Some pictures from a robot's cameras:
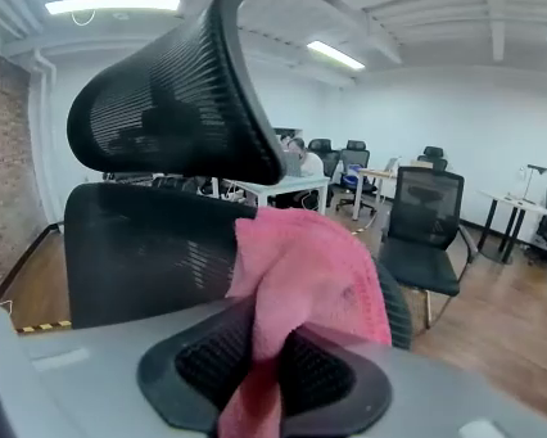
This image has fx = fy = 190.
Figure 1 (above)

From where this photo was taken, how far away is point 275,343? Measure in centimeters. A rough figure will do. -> Estimated at 9 cm.
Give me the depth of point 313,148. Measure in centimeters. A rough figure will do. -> That's 219 cm.
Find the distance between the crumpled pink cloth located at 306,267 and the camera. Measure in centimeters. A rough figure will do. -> Looks like 9 cm.
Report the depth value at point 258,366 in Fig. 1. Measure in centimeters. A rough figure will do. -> Point 258,366 in Fig. 1 sits about 9 cm away.
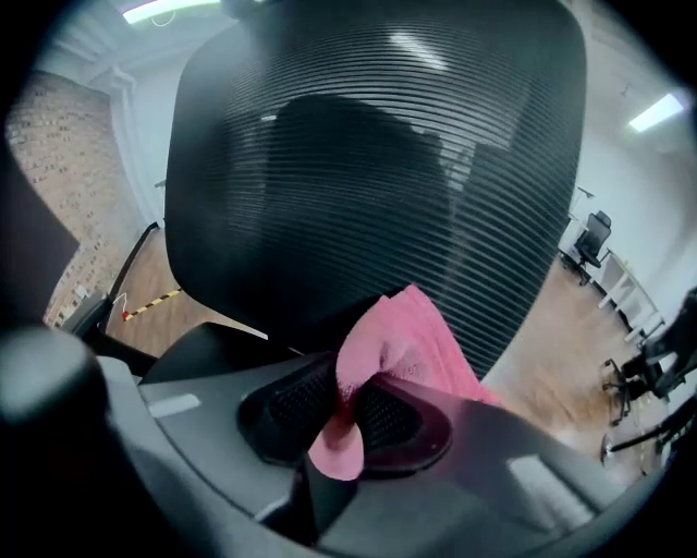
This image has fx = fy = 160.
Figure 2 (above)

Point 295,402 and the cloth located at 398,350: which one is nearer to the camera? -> Point 295,402, by the look of it.
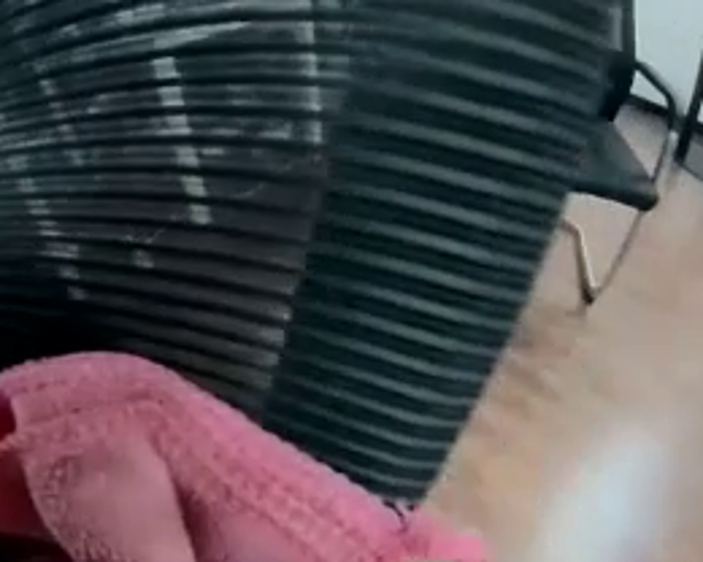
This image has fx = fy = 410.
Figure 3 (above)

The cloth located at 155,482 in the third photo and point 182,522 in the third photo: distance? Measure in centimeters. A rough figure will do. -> My estimate is 1 cm.
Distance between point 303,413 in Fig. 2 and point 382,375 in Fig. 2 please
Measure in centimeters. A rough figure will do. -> Close to 5 cm.
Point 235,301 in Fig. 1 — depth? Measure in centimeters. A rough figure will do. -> That's 9 cm.
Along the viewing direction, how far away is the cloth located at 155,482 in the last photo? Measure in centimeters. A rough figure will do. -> It's roughly 7 cm from the lens.
